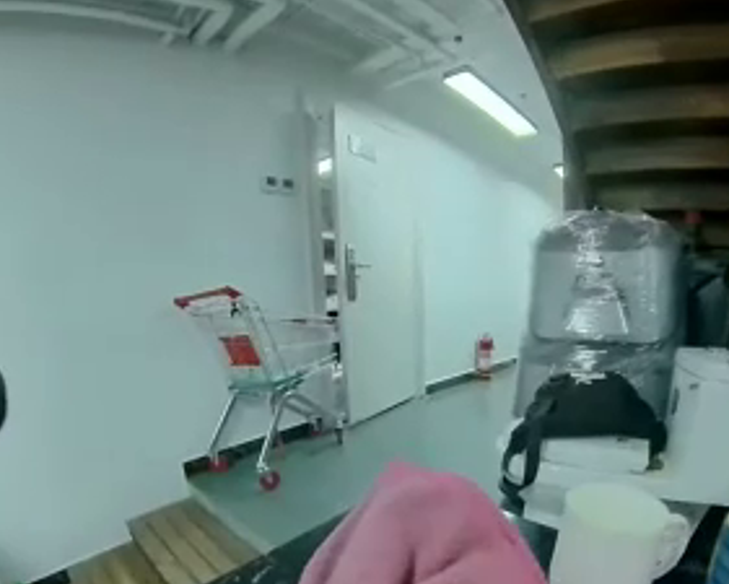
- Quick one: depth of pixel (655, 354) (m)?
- Around 1.04 meters.
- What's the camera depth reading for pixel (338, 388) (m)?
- About 2.42 meters.
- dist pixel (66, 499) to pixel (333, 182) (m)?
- Roughly 2.17 meters.
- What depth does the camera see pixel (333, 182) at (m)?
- It's 2.43 meters away.
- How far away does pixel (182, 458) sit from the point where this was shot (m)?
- 1.76 meters or so.
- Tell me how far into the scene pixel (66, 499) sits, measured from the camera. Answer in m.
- It's about 1.34 meters away.
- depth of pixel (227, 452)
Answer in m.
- Roughly 1.92 meters from the viewpoint.
